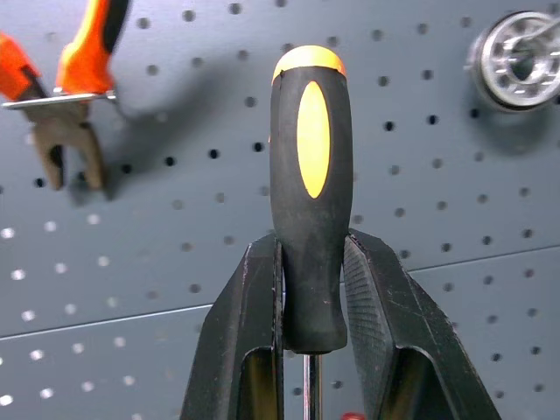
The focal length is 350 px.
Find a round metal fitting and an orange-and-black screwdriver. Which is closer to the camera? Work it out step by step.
Round metal fitting: at (515, 58), depth: about 20.1 cm
Orange-and-black screwdriver: at (310, 176), depth: about 8.9 cm
Comparison: 8.9 < 20.1
Closer to the camera: orange-and-black screwdriver
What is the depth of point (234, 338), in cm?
6.3
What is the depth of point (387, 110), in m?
0.21
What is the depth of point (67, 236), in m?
0.21
